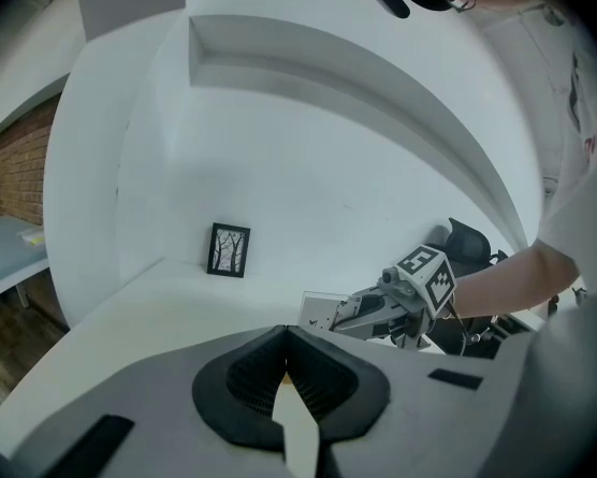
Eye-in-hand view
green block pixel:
Green block not visible.
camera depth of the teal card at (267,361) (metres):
No teal card in view.
